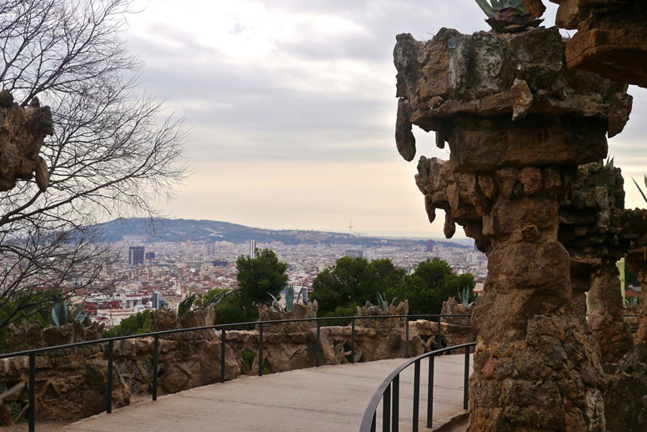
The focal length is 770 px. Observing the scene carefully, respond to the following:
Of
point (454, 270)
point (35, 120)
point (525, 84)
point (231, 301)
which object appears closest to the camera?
point (525, 84)

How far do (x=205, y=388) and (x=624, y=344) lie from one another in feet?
25.7

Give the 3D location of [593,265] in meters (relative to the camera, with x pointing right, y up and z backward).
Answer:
(3.45, -0.63, -9.92)

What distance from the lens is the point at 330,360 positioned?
44.7 feet

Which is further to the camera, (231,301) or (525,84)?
(231,301)

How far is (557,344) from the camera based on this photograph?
5482mm

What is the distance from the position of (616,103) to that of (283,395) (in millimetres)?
5805

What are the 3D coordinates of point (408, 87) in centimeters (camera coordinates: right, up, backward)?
(66, 100, -595)

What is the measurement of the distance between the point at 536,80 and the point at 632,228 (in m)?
7.87

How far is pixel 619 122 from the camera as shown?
5702mm

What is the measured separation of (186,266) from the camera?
47821 millimetres

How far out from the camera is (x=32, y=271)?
50.3 feet

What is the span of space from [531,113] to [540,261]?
108 centimetres

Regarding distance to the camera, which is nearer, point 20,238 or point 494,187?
point 494,187

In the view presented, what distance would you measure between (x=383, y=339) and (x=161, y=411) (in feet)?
22.9

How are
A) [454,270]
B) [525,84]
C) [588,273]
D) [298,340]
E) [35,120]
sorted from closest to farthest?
[525,84] → [35,120] → [588,273] → [298,340] → [454,270]

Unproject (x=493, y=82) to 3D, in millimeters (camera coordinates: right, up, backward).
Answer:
(1204, 944, -5470)

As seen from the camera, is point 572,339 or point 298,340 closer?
point 572,339

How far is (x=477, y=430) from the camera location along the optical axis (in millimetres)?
5610

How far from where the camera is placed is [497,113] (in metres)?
5.52

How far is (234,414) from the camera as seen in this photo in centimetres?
849

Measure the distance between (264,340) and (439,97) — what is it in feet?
28.0

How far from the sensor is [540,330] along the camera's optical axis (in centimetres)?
553
